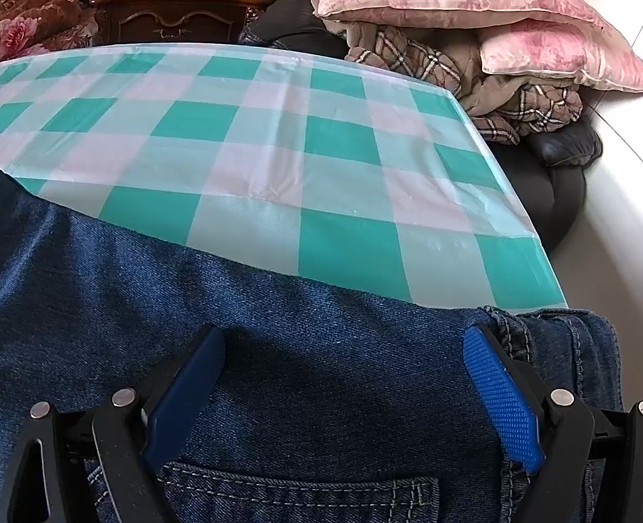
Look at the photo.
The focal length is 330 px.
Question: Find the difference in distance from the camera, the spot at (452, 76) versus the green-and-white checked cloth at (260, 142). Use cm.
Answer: 29.6 cm

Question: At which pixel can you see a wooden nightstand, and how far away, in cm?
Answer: (180, 12), 68.2 cm

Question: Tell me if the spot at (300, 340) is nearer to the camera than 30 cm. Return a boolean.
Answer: true

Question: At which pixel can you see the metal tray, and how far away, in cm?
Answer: metal tray not visible

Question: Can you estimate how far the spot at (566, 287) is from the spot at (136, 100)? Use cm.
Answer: 100.0 cm

